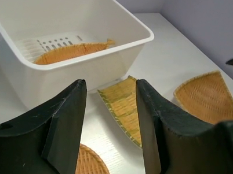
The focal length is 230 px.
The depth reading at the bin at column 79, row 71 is 45.8 cm.
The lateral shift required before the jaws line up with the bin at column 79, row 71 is 7.2 cm to the left.
